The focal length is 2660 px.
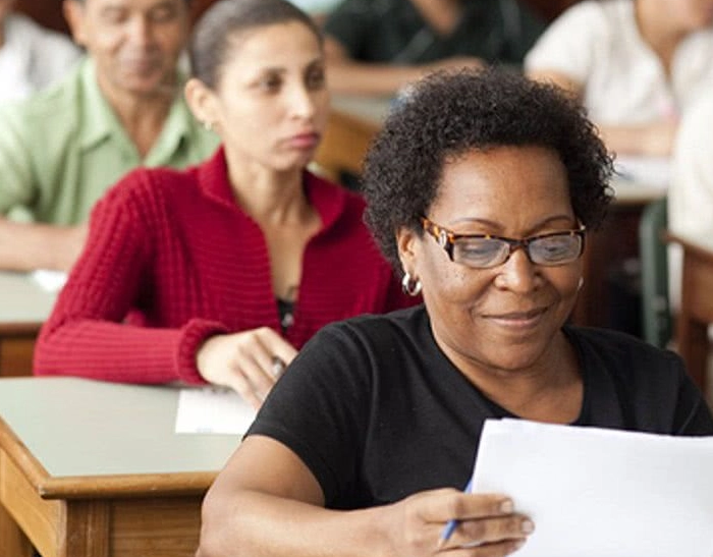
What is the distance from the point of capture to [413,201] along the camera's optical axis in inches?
107

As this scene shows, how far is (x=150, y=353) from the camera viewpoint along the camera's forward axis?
3504mm

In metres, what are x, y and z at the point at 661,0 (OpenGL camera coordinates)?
(0.85, 0.78, -7.44)

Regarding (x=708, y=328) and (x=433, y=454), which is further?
(x=708, y=328)

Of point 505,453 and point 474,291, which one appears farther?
point 474,291

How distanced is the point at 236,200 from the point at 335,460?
4.27ft

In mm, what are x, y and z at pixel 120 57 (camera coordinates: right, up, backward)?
(-453, 424, -5102)

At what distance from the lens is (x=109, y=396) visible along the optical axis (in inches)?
138

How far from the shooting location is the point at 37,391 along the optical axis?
348cm

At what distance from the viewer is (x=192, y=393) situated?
3540 millimetres

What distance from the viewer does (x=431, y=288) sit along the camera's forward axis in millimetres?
2707

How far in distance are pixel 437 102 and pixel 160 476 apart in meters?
0.55

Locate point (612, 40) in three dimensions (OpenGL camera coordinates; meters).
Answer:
(0.71, 0.66, -7.35)

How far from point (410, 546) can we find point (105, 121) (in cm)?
293

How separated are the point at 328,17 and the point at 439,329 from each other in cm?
618

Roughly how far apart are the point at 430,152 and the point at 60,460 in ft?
2.04

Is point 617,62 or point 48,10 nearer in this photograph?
point 617,62

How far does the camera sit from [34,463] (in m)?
2.99

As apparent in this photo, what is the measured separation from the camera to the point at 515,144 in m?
2.64

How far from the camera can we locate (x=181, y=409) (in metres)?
3.41

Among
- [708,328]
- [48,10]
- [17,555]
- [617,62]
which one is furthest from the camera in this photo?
[48,10]

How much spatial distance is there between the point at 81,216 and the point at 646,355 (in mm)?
2413

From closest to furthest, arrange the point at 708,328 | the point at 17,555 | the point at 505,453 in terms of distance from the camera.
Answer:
1. the point at 505,453
2. the point at 17,555
3. the point at 708,328
